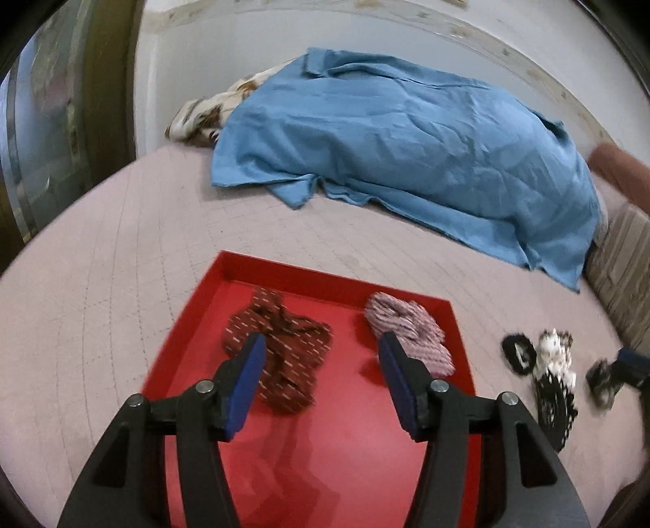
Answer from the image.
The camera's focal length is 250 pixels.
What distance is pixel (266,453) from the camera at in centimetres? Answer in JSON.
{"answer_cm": 13.1}
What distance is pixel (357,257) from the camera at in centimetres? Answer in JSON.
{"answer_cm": 32.1}
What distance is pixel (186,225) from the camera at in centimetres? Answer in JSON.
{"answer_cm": 30.6}
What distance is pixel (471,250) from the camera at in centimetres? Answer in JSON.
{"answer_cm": 40.6}
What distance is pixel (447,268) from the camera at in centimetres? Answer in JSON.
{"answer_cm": 34.4}
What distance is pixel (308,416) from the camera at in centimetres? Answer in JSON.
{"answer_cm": 15.8}
